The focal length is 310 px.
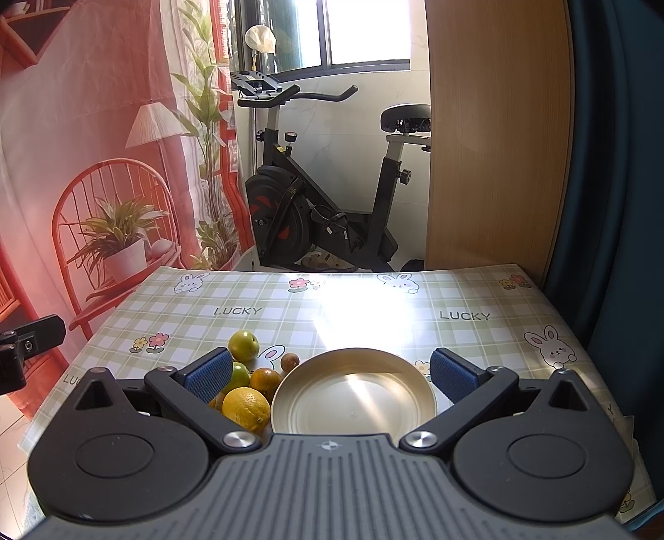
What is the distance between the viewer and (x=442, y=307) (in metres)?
0.516

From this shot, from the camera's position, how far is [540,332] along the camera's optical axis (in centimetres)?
42.5

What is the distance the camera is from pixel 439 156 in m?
0.614

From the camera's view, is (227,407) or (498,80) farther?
(498,80)

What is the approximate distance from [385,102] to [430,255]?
80.4 cm

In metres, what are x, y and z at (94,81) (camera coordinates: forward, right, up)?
(0.512, -0.609, 0.501)

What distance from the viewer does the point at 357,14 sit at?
1118 mm

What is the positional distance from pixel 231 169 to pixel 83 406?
130.6 centimetres

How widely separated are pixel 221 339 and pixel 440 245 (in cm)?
53.6

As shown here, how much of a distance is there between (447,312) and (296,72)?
59.27 inches

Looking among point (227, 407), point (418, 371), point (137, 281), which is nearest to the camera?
point (227, 407)

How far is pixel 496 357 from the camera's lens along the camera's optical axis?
400 millimetres

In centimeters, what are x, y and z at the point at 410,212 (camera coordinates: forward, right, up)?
(139.8, 38.1, 28.6)

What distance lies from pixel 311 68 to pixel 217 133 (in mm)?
696

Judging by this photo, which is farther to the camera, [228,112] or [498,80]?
[228,112]

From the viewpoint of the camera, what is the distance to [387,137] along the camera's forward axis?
95.6 centimetres

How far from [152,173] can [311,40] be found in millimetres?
1166

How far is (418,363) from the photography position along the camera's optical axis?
41.5 cm

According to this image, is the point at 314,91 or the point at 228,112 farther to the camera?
the point at 314,91

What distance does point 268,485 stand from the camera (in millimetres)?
41

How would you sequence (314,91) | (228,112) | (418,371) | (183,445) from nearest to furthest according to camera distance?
(183,445) < (418,371) < (228,112) < (314,91)

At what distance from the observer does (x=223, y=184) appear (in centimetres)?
119.6

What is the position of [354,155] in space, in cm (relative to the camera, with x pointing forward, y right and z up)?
(139.7, 12.2, 56.5)
